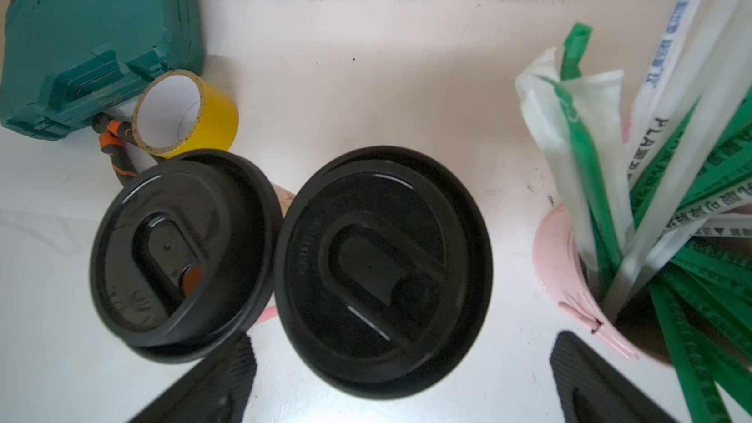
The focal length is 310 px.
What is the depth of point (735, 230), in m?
0.152
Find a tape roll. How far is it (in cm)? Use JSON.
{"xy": [194, 128], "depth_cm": 31.0}
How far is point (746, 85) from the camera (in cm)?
9.7
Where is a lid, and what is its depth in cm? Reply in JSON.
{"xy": [385, 260], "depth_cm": 11.0}
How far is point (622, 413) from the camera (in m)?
0.068
